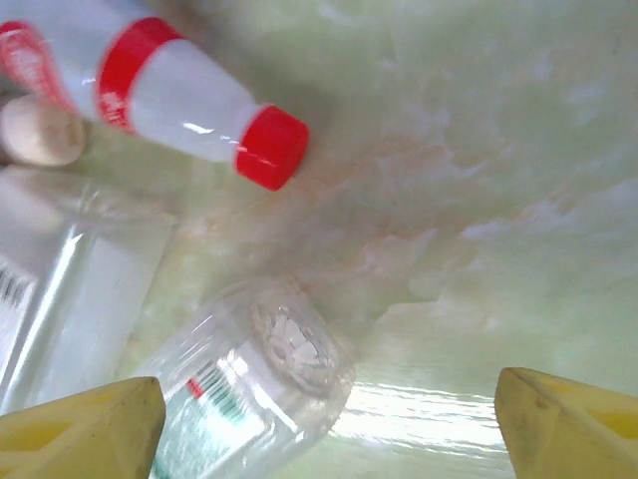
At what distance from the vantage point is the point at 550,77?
0.461 ft

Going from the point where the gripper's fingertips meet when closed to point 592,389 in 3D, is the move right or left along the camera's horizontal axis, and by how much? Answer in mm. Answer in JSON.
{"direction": "right", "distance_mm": 52}

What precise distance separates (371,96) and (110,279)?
13.3cm

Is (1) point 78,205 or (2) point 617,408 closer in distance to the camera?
(2) point 617,408

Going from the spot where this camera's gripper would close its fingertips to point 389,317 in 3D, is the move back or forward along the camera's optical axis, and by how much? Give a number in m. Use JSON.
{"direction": "forward", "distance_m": 0.068}

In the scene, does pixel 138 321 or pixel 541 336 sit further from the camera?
pixel 138 321

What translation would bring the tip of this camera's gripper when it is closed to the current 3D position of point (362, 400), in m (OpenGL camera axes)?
(0.016, -0.032, -0.073)

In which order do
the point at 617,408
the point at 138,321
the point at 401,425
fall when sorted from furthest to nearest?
1. the point at 138,321
2. the point at 401,425
3. the point at 617,408

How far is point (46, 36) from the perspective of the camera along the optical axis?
14.2 cm

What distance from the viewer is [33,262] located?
14.0cm

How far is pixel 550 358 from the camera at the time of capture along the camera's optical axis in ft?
0.48

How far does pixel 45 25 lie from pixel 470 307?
7.58 inches

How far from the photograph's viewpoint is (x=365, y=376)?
165 millimetres

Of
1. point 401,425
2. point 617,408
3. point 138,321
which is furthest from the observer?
point 138,321

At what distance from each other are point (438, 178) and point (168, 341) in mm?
148

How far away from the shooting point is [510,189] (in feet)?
0.48

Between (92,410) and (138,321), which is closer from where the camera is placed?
(92,410)

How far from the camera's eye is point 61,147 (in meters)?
0.18

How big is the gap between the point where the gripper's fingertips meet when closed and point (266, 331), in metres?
0.08

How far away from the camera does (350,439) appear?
168mm

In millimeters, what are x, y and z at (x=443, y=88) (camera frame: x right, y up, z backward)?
(47, 59, -151)

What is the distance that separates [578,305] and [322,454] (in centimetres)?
12.2

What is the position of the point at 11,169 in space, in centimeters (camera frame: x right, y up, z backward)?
(-12.5, 2.9, -15.5)

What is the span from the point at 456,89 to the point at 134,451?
154 millimetres

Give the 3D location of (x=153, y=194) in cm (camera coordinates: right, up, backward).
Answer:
(-8.3, 2.3, -19.0)

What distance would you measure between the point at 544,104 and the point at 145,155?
0.579ft

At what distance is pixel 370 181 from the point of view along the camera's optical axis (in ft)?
0.53
